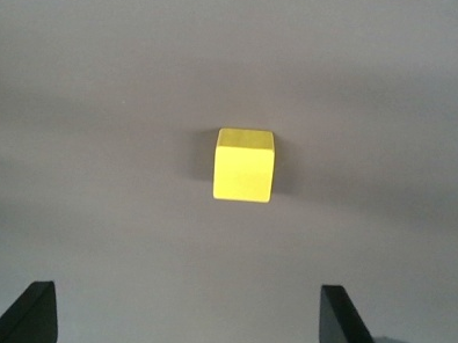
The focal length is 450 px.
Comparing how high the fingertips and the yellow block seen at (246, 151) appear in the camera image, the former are lower.
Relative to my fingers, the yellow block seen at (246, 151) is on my right.
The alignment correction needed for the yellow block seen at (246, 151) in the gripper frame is 1.3 inches right and 0.8 inches up.
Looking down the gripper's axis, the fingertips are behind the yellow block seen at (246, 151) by 8.3 inches.
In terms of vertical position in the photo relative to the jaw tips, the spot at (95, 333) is further down.
